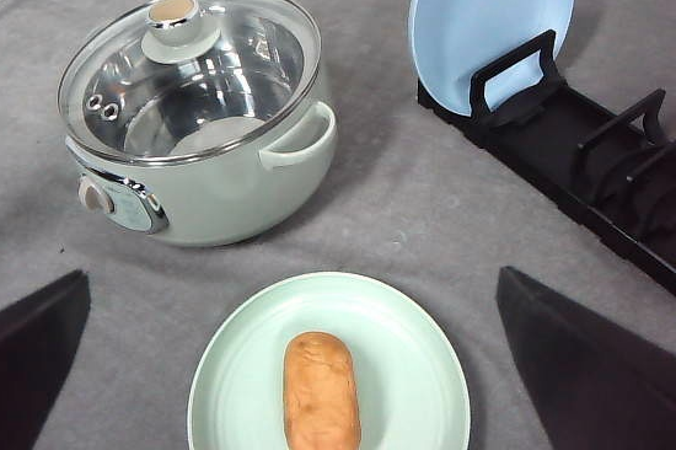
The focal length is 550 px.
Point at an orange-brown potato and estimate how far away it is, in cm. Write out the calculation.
Pixel: (320, 387)
Opposite edges: (284, 390), (355, 390)
Span in pixels = 355 - 284 = 71 px
Actual span ~ 4.8 cm
Depth = focal length * actual span / span in pixels = 550 * 4.8 / 71 = 37.2 cm
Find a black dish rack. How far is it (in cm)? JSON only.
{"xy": [606, 170], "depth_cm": 50.0}
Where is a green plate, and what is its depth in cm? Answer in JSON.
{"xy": [412, 391], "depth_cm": 41.0}
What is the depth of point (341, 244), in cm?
51.2
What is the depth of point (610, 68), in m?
0.607
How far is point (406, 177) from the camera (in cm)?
55.2
